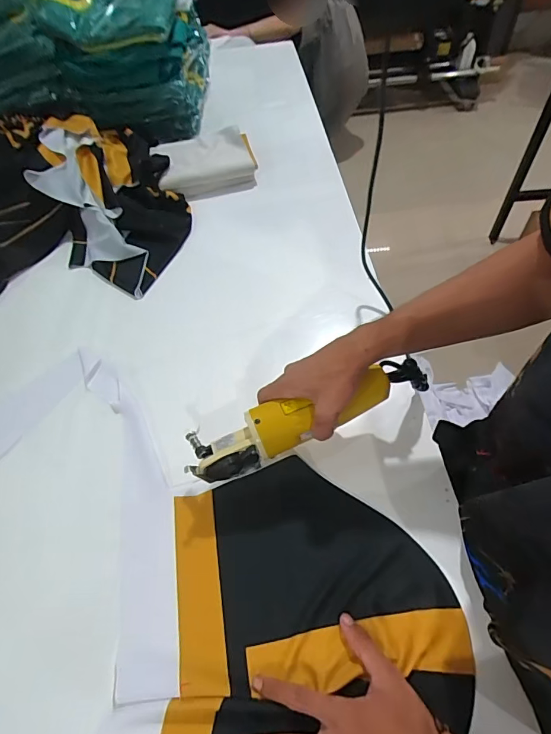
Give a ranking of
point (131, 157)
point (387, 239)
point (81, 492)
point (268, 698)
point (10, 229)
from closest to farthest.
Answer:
1. point (268, 698)
2. point (81, 492)
3. point (10, 229)
4. point (131, 157)
5. point (387, 239)

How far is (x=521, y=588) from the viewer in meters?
0.295

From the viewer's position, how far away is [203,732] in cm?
38.6

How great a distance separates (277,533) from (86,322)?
44.9cm

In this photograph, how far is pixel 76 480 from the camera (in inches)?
21.22

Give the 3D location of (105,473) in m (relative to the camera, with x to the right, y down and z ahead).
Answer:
(-0.218, 0.136, 0.545)

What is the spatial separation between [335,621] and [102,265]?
0.673 meters

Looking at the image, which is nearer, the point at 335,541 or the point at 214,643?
the point at 214,643

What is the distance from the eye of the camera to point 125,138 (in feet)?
2.999

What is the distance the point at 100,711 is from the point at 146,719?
0.145ft

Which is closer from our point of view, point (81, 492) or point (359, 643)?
point (359, 643)

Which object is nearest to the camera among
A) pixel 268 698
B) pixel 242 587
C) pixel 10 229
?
pixel 268 698

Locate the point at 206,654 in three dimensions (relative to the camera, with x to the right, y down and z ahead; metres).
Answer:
(-0.068, 0.285, 0.422)

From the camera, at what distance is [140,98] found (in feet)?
3.085

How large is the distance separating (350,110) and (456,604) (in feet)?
8.702

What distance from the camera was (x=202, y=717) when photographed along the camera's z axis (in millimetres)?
391

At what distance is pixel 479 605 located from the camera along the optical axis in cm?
43.4

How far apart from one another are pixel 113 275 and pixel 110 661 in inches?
22.77

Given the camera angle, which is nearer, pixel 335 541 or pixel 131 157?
pixel 335 541

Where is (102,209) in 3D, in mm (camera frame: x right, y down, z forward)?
(-327, -298, 810)

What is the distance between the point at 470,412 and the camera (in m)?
1.439

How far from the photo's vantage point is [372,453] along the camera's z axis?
537mm

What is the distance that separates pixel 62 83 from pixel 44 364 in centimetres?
68.0
